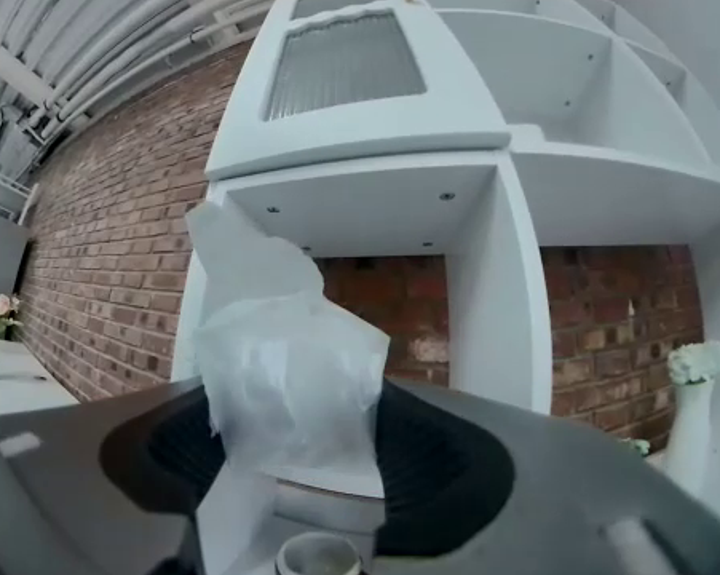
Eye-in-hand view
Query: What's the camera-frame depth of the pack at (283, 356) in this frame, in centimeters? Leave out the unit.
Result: 7.2
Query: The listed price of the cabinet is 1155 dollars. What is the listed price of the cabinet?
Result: 1155 dollars
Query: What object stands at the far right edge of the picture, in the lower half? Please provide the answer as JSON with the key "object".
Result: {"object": "white vase with pale flowers"}
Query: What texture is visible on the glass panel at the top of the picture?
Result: The glass panel has a ribbed texture of fine vertical lines.
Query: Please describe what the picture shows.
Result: A gripper holds a translucent, whitish plastic-like item in front of a white shelving cabinet, with a brick wall behind and exposed pipes on the ceiling at the left.
